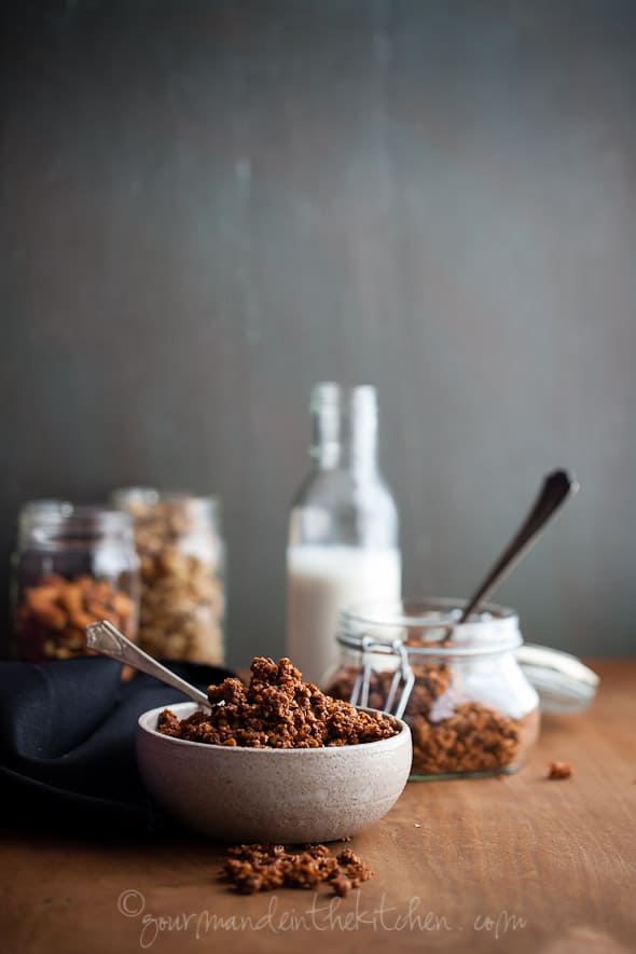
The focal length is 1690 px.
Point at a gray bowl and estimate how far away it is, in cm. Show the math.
Pixel: (271, 784)
Edge pixels: (141, 775), (400, 792)
Size in pixels = sqrt((400 - 141)^2 + (792 - 775)^2) = 260 px
Physical size ≈ 11.4 cm
Distance = focal length * physical size / size in pixels = 1690 * 11.4 / 260 = 74.1 cm
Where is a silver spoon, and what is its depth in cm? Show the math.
Pixel: (525, 536)
Edge pixels: (461, 622), (569, 474)
Size in pixels = sqrt((569 - 461)^2 + (622 - 474)^2) = 183 px
Physical size ≈ 10.0 cm
Distance = focal length * physical size / size in pixels = 1690 * 10.0 / 183 = 92.3 cm
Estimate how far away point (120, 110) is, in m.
1.131
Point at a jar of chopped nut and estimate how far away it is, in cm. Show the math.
Pixel: (442, 683)
Edge pixels: (341, 612), (533, 744)
Size in pixels = sqrt((533 - 341)^2 + (744 - 612)^2) = 233 px
Physical size ≈ 12.2 cm
Distance = focal length * physical size / size in pixels = 1690 * 12.2 / 233 = 88.5 cm
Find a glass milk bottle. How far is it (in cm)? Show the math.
Pixel: (339, 527)
Edge pixels: (319, 680), (356, 387)
Size in pixels = sqrt((356 - 319)^2 + (680 - 387)^2) = 295 px
Physical size ≈ 18.0 cm
Distance = focal length * physical size / size in pixels = 1690 * 18.0 / 295 = 103.1 cm
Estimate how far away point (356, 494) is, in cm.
103.8
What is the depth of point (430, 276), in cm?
118.6
